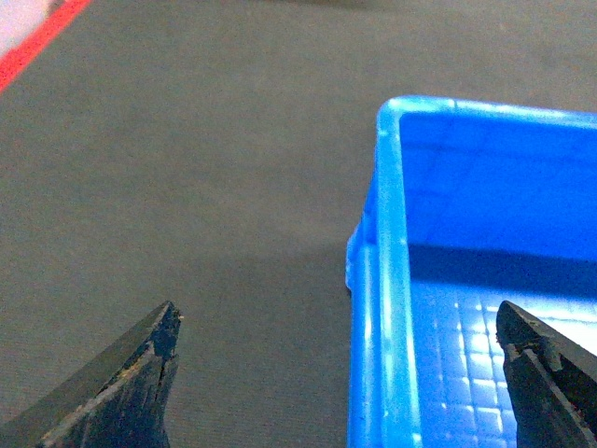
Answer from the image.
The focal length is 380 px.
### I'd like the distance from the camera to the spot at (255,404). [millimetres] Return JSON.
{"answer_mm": 305}

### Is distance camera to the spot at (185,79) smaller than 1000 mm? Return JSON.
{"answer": true}

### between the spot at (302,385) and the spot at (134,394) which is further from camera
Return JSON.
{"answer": "spot at (302,385)"}

